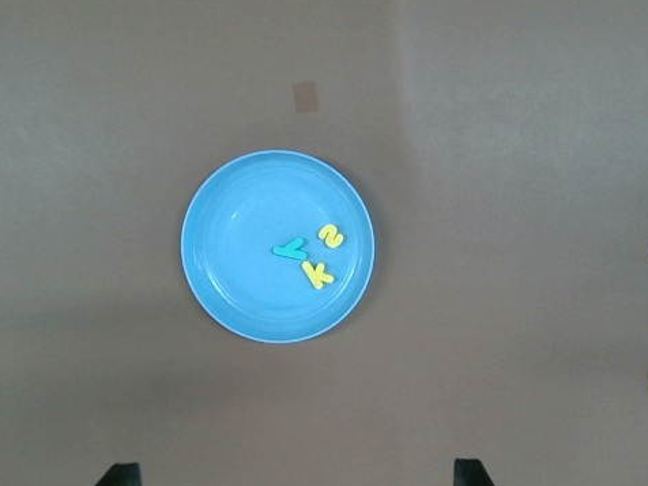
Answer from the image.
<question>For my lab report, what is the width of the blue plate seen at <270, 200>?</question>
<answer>19.7cm.</answer>
